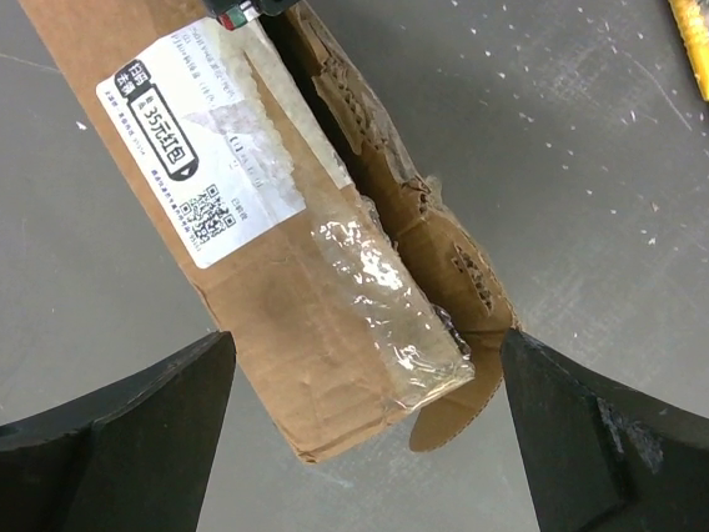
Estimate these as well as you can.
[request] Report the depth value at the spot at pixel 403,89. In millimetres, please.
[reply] around 232 millimeters
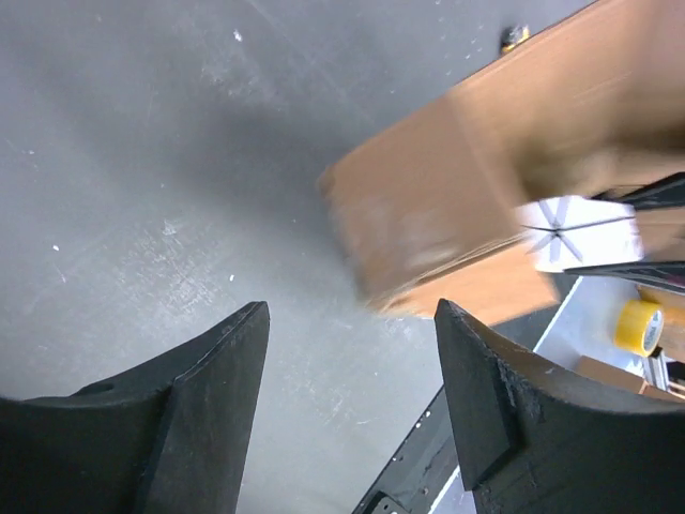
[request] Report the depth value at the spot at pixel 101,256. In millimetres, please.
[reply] around 248 millimeters
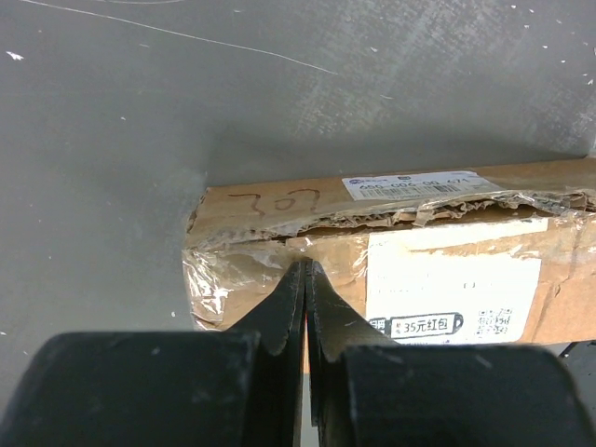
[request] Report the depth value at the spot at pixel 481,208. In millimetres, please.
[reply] around 149 millimeters
